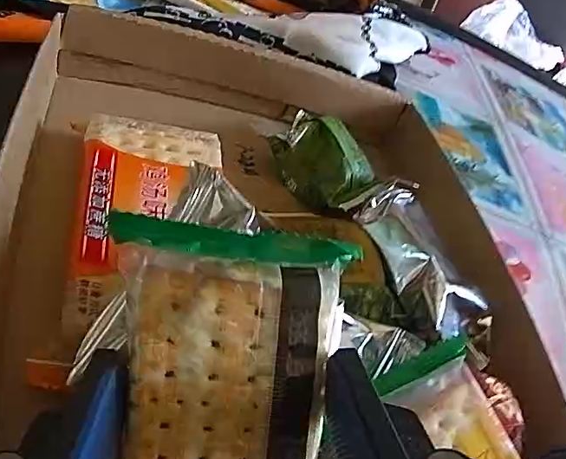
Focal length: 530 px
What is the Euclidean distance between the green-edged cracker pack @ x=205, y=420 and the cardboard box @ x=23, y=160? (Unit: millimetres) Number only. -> 134
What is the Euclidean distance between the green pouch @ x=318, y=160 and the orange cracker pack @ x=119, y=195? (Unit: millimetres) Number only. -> 100
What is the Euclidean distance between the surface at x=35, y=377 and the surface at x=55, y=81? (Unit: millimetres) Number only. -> 163
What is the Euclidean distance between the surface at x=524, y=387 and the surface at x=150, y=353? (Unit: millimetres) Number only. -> 168
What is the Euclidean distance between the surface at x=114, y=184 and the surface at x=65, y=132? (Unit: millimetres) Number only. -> 62
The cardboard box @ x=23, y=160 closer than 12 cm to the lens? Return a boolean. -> false
